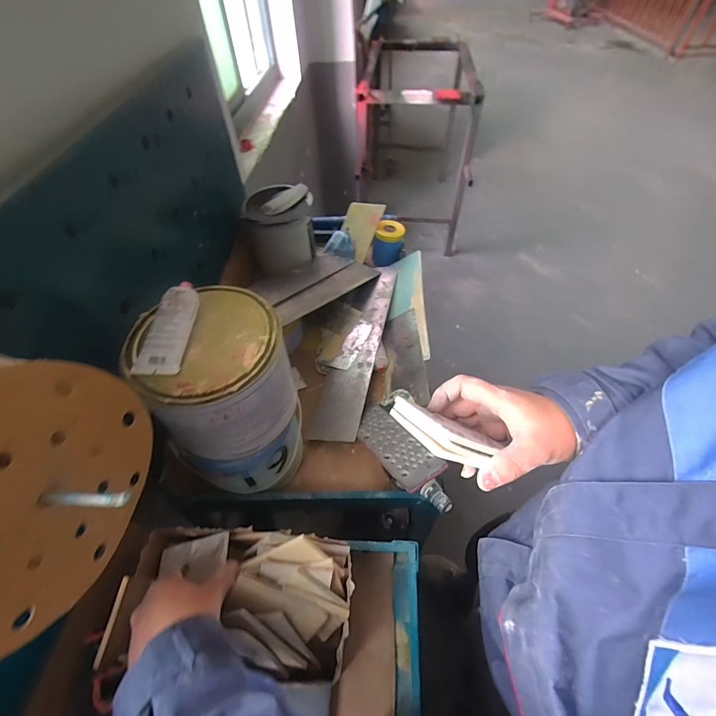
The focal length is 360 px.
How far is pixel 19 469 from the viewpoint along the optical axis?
18.5 centimetres

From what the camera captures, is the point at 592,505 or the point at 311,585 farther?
the point at 311,585

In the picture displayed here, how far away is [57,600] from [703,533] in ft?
1.202

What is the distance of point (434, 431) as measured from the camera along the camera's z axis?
286 mm

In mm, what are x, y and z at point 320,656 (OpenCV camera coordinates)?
(-43, 339, 414)

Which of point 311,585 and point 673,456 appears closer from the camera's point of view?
point 673,456

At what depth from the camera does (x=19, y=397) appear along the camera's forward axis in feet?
0.614

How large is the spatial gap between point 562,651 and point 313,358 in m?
0.576

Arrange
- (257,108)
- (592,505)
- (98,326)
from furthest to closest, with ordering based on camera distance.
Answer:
(257,108) → (98,326) → (592,505)

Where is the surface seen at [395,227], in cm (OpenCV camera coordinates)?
(9.1, -31.6, 88.1)

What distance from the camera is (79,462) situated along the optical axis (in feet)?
0.700

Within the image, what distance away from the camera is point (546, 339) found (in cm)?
182.0

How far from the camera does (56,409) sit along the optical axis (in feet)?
0.665

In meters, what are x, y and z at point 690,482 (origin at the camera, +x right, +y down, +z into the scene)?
(0.198, 0.074, 0.217)

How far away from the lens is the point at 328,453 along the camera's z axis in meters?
0.610

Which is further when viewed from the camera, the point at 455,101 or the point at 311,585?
the point at 455,101

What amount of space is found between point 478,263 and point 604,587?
1.881 m

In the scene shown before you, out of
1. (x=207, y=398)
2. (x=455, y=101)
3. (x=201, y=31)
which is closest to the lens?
(x=207, y=398)

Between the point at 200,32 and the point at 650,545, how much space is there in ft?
3.395

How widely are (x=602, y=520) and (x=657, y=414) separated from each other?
0.080 meters

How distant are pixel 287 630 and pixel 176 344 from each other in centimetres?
31.4

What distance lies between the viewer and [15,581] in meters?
0.185

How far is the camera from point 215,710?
233mm
